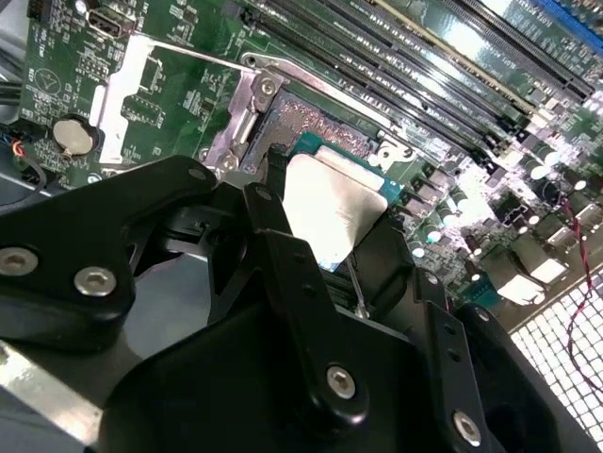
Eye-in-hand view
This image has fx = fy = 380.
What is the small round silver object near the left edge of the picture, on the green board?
a coin cell battery

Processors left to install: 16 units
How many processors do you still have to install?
There are 16 units left to install.

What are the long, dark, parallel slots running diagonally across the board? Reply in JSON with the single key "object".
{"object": "memory slots"}

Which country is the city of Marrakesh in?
Morocco

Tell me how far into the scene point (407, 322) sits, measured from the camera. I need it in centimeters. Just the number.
10.1

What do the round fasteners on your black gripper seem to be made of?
They seem to be made of shiny metal.

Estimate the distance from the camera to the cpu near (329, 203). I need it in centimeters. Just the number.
14.6

